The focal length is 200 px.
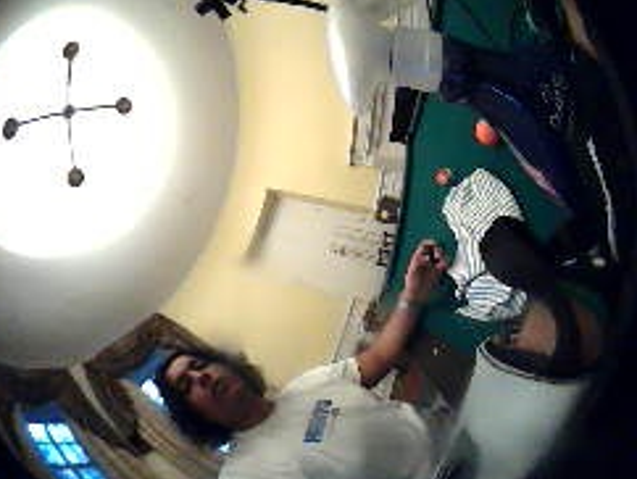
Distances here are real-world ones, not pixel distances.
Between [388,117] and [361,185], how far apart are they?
1.208 m

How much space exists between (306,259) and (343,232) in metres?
0.780

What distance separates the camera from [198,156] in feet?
10.087

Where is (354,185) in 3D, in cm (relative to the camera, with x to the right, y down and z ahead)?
(62.5, -92.2, 342.2)

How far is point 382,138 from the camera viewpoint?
2.949 m

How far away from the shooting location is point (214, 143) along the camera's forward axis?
127.63 inches

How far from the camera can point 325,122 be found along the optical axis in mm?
3140

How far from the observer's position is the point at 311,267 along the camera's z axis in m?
3.412

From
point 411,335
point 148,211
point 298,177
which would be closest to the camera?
point 411,335

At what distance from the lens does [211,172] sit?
133.66 inches

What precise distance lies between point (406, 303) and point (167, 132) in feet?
12.459

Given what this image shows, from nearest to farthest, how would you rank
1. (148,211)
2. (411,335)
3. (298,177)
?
(411,335)
(148,211)
(298,177)

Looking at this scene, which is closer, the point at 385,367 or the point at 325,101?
the point at 385,367

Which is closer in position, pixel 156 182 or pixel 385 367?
pixel 385 367

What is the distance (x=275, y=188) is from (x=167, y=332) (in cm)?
310.6

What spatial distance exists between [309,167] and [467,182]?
3.406 metres

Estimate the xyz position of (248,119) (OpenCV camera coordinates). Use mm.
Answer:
(-1340, -2347, 3408)

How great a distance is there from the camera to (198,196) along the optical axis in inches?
129.91

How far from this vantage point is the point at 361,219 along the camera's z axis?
3.558 metres

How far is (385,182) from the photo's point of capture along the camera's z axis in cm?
327.0

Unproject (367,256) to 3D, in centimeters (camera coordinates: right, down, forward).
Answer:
(80.1, 28.7, 333.9)

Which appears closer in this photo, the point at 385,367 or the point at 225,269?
the point at 385,367

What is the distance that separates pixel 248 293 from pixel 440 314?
3168mm
